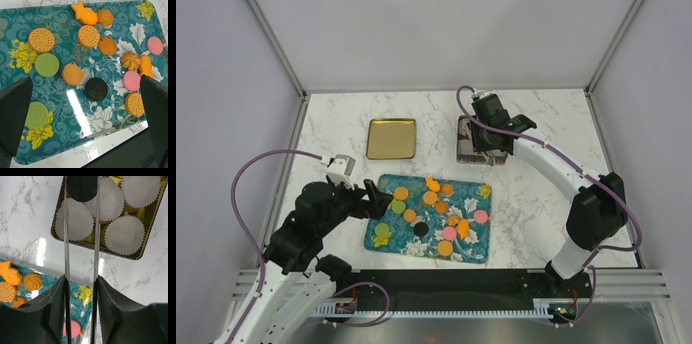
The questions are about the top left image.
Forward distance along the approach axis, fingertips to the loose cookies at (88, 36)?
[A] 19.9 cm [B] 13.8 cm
[A] 19.9 cm
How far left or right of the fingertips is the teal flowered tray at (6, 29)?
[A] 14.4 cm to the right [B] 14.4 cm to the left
[B] 14.4 cm to the left
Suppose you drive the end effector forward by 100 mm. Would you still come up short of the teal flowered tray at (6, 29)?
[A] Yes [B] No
[A] Yes
